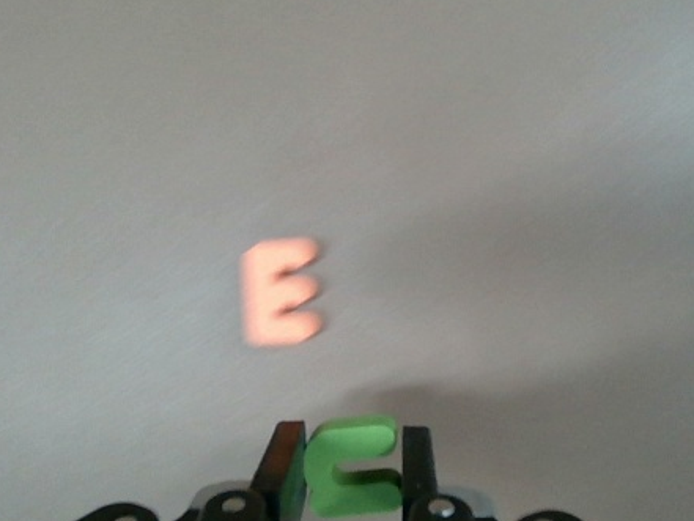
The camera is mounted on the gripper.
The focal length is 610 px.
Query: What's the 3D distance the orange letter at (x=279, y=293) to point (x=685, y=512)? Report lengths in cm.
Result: 14 cm
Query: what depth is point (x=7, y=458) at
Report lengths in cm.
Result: 21 cm
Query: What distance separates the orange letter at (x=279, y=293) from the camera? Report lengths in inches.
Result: 8 in
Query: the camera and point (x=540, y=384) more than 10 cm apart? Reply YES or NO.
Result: YES
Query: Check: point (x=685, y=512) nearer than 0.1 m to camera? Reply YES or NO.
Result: NO
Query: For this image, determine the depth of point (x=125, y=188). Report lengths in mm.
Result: 207 mm
